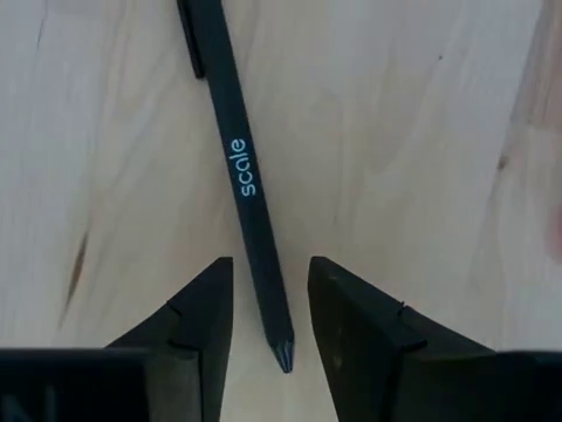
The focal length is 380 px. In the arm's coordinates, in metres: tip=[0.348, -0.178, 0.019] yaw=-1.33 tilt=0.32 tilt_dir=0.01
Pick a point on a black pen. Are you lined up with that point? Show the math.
Black pen: pixel (203, 16)
Spot straight below the gripper: (263, 271)
Error right in the picture ≈ -0.020 m
Error up in the picture ≈ 0.081 m
Picture right, in the arm's axes = (cos(yaw), sin(yaw)) = (cos(-1.33), sin(-1.33)) = (0.238, -0.971)
Picture up, in the arm's axes = (-sin(yaw), cos(yaw)) = (0.971, 0.238)
Move = error right · picture right + error up · picture up = -0.020 · (0.238, -0.971) + 0.081 · (0.971, 0.238) = (0.074, 0.039) m
New position = tip + move = (0.348, -0.178) + (0.074, 0.039) = (0.422, -0.139) m
Distance to move = √(0.074² + 0.039²) = 0.084 m
Lined up (within 0.02 m)? 0.084 ≥ 0.02, so no
